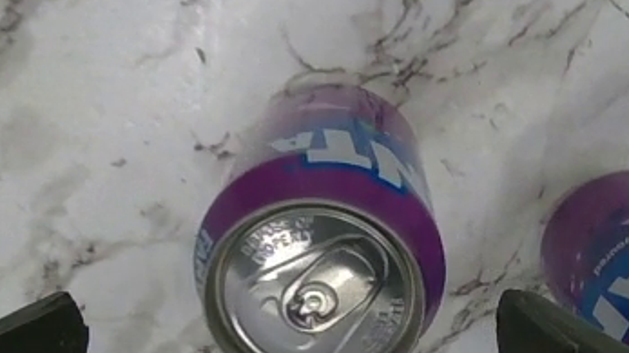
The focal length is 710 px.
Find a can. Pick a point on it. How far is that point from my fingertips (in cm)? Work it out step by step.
Where the fingertips would meet: pixel (289, 306), depth ≈ 14.9 cm
Can: pixel (319, 261), depth ≈ 16.6 cm
Forward = object depth - fingertip depth = 16.6 - 14.9 = 1.7 cm
Right of the fingertips ≈ 0.6 cm
Down from the fingertips ≈ -0.8 cm
Straight-line distance = √(forward² + right² + down²) = √(1.7² + 0.6² + (-0.8)²) = 2.0 cm
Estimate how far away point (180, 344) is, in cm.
31.2
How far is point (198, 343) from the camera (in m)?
0.311
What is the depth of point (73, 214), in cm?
29.2
